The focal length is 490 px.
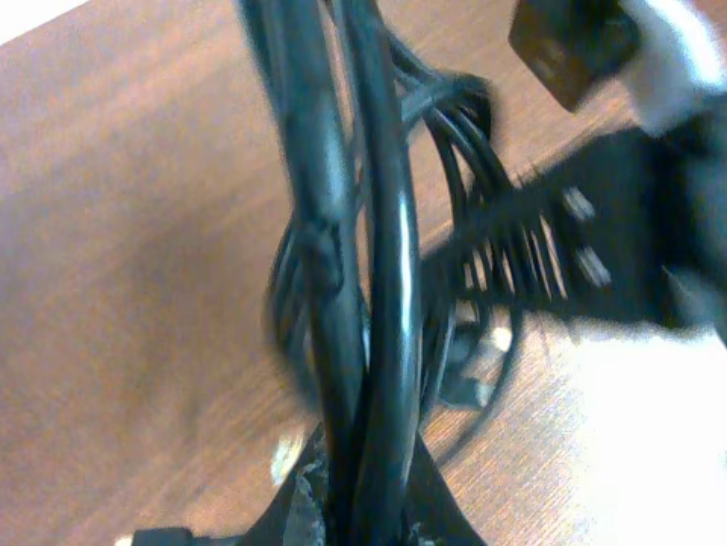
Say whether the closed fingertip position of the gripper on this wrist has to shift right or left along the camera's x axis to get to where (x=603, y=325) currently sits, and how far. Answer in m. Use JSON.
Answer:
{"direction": "right", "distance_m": 0.074}

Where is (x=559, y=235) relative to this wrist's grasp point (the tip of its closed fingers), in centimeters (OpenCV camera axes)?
(6.2, -4.6, 6.3)

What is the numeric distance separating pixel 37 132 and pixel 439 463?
40.6cm

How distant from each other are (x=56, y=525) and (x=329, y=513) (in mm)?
331

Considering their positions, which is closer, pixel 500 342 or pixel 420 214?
pixel 500 342

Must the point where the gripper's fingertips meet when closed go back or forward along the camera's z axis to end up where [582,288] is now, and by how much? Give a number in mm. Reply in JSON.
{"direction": "forward", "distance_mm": 60}

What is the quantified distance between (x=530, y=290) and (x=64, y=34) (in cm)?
47.9

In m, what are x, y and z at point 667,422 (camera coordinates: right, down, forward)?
(0.213, 0.105, 0.336)

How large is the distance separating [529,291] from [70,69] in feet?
1.464

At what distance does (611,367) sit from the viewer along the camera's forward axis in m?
0.348

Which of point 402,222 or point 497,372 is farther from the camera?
point 497,372

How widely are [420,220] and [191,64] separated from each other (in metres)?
0.246

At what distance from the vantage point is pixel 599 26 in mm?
161

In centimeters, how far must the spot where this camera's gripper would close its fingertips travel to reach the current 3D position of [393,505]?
3.2

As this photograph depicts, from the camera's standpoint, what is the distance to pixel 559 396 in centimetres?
34.0

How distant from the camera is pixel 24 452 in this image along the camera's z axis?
32.0 centimetres

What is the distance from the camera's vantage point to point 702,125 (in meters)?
0.132

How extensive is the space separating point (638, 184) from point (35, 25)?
518 millimetres

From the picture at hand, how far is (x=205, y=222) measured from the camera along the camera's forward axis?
381 mm

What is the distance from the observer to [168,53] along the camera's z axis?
438 mm

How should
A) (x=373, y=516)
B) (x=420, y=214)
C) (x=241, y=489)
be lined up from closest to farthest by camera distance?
(x=373, y=516), (x=241, y=489), (x=420, y=214)

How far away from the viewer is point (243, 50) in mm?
441

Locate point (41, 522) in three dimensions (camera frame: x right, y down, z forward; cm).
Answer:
(-19.9, 15.4, 30.6)

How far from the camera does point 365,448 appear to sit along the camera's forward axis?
2.67 inches

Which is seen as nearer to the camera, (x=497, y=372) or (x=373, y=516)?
(x=373, y=516)

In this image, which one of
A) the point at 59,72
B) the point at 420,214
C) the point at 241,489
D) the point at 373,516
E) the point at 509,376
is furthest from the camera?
the point at 59,72

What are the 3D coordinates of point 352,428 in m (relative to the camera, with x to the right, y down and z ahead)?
(-0.002, 0.022, 0.069)
